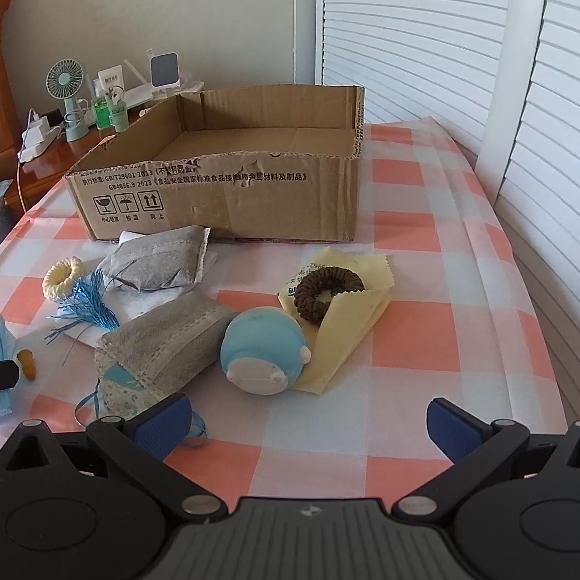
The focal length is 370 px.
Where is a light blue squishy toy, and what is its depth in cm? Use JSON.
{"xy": [266, 352], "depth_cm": 18.3}
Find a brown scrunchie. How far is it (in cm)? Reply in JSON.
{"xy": [337, 279], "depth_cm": 25.2}
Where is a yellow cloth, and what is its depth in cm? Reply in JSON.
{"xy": [351, 315], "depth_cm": 21.6}
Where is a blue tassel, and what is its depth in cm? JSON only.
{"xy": [86, 306], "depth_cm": 24.9}
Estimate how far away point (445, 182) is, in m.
0.370
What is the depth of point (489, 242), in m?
0.299
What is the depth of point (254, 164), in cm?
24.3
